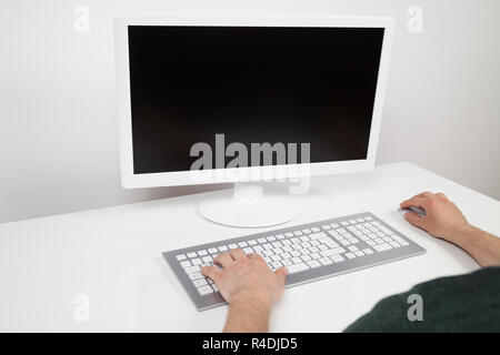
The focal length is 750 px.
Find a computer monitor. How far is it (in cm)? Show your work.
Location: (248, 103)
Endpoints: (119, 114), (383, 92)
Size in the image = sqrt((383 - 119)^2 + (114 - 92)^2) = 265 px
True size ≈ 48.9 cm
Depth = focal length * true size / size in the image = 750 * 48.9 / 265 = 138.4 cm
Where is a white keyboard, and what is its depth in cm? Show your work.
Location: (297, 252)
Endpoints: (175, 272), (421, 247)
Size in the image = sqrt((421 - 175)^2 + (272 - 247)^2) = 247 px
True size ≈ 44.2 cm
Depth = focal length * true size / size in the image = 750 * 44.2 / 247 = 134.2 cm
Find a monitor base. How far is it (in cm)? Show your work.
Location: (250, 208)
Endpoints: (199, 208), (300, 208)
Size in the image = 300 - 199 = 101 px
True size ≈ 20.1 cm
Depth = focal length * true size / size in the image = 750 * 20.1 / 101 = 149.3 cm
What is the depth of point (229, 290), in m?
1.213
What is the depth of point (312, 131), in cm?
144.3
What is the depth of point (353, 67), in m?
1.415
